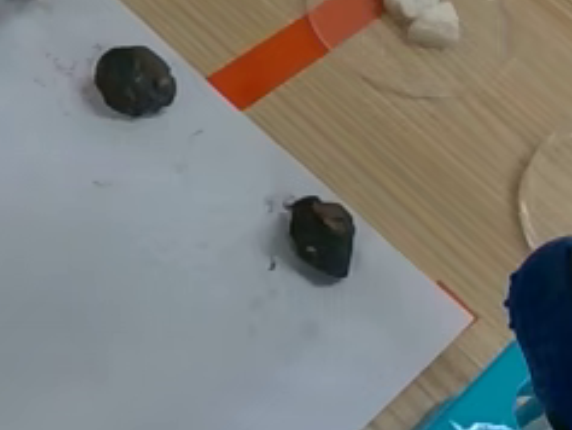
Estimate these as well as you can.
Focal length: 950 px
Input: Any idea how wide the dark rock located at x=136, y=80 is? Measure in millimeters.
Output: 29
